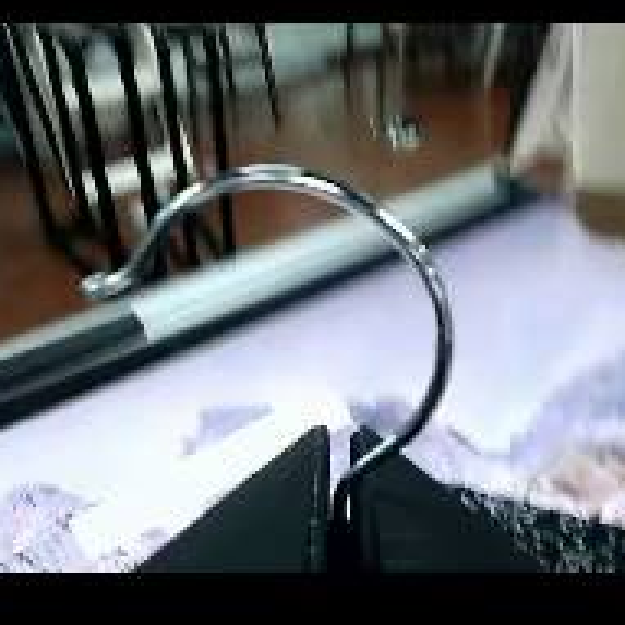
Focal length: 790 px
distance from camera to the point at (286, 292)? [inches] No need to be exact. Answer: The point at (286, 292) sits about 37 in away.
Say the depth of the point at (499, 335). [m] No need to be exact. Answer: Somewhere near 0.89 m.
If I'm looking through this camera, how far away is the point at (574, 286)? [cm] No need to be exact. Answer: The depth is 97 cm.
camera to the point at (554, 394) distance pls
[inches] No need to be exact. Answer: Roughly 31 in from the viewpoint.
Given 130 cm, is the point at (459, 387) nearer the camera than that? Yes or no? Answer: Yes.
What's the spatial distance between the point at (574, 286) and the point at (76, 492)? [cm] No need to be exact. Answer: Around 63 cm.
